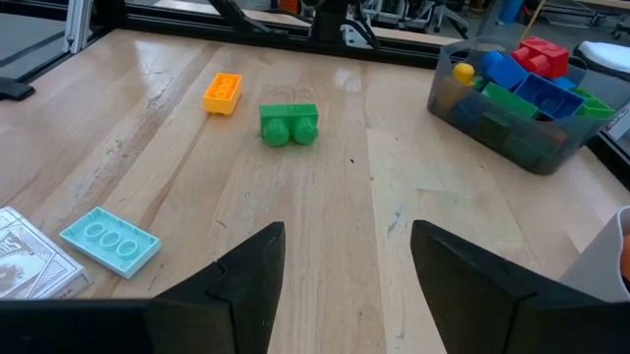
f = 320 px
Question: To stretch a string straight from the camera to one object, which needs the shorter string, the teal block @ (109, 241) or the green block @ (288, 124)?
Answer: the teal block

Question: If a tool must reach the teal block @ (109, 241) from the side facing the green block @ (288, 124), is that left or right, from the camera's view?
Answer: right

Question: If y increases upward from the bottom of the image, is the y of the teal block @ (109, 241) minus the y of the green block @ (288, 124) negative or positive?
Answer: negative

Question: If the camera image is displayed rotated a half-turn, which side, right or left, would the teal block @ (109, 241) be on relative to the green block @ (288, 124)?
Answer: right

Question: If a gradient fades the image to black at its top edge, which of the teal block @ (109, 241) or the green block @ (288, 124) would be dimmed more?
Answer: the green block

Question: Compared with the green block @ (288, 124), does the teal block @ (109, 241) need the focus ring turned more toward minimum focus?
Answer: yes

